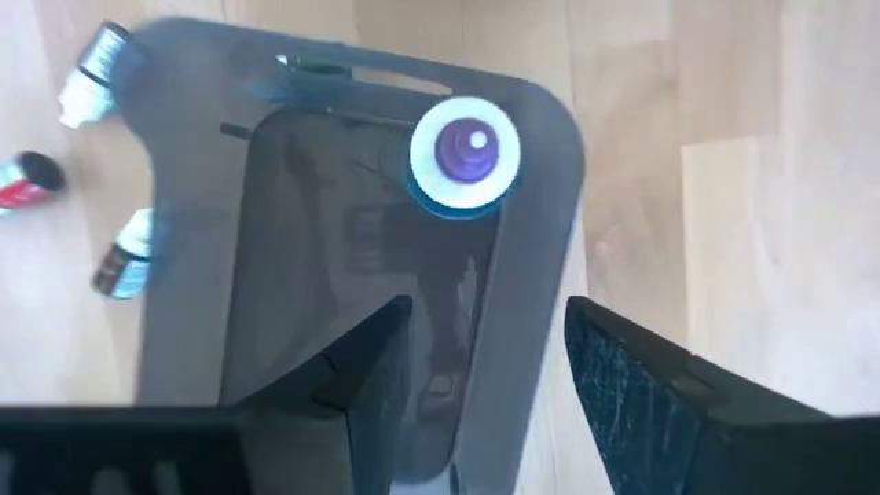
(1) Looking at the image, is the bottle seen at (120, 277) situated on the gripper's left or right? Reply in plain English.
Solution: That's left.
(2) I'd like the distance from the camera to the bottle seen at (120, 277). Reply in plain English.
Solution: Close to 7.7 inches.
